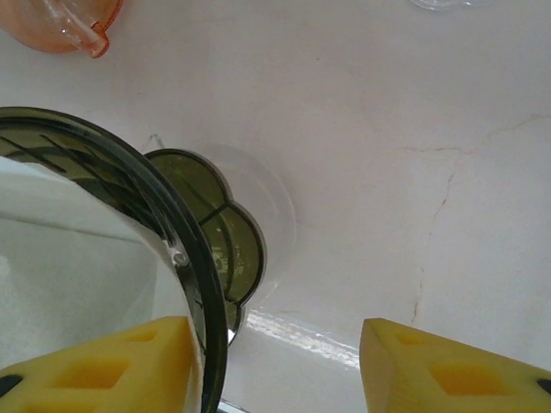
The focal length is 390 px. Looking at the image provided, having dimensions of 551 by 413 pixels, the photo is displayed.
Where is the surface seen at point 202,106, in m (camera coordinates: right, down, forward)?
(-0.052, -0.071, 0.274)

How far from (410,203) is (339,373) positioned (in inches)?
5.06

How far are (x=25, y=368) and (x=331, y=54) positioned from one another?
246 millimetres

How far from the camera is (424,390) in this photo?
61 mm

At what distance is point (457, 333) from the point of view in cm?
26.5

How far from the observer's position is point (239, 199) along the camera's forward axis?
27.6 centimetres

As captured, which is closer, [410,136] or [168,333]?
[168,333]

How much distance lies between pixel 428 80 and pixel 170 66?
0.579 ft

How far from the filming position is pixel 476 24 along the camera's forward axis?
247mm

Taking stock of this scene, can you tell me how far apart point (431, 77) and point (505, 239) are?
11.6 cm

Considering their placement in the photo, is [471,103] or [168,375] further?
[471,103]

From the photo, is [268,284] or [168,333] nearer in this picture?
[168,333]

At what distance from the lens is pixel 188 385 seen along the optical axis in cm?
9.2

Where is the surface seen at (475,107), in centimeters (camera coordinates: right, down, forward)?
(12.9, -6.4, 25.1)

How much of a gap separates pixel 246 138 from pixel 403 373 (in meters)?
0.222

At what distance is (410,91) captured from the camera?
0.255 m

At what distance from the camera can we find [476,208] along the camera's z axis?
0.256m

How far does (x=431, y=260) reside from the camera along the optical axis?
10.34 inches

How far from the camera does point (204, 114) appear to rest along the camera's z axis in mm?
274

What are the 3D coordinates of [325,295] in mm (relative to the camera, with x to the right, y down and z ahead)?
(35, 62, 274)

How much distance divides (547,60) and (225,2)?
0.697ft
